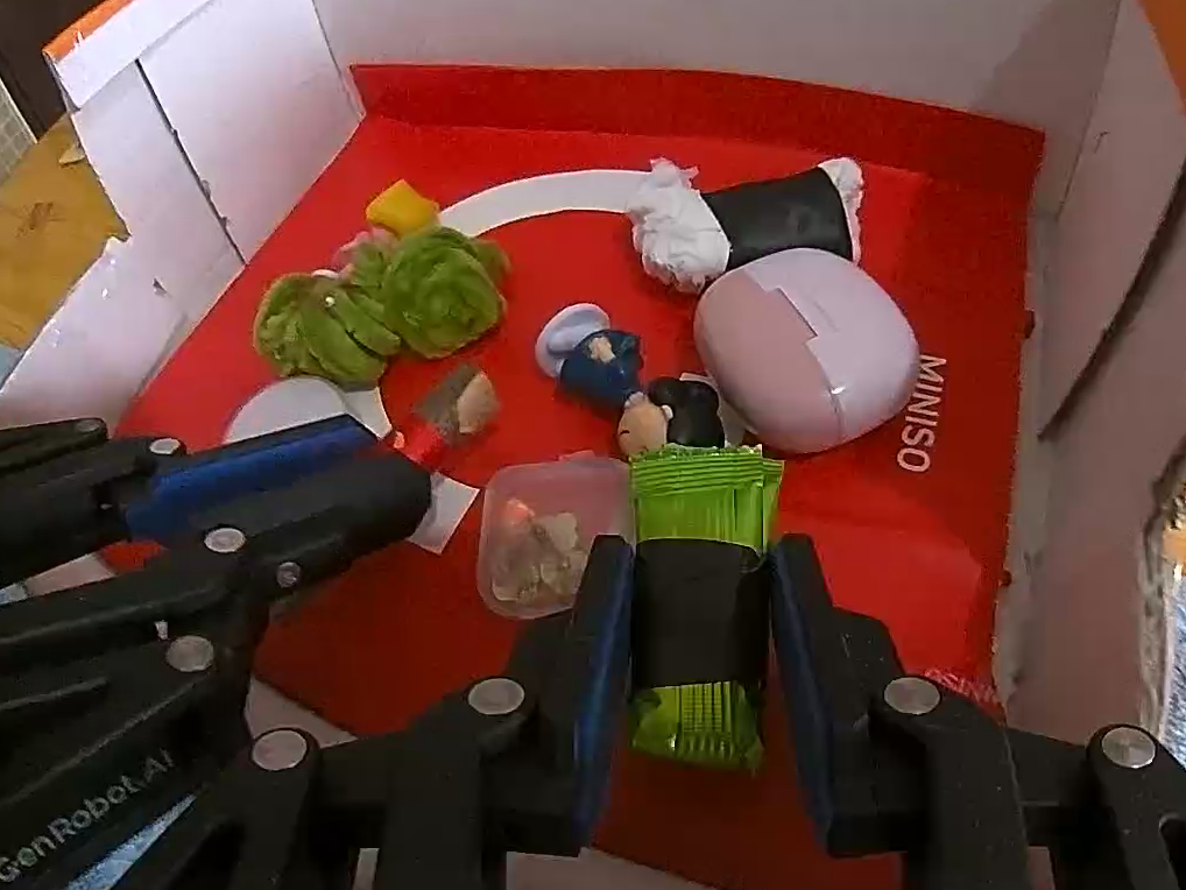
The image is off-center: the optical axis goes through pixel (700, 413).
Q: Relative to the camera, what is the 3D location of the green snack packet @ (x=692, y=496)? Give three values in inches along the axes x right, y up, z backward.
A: [0.0, -0.8, -4.9]
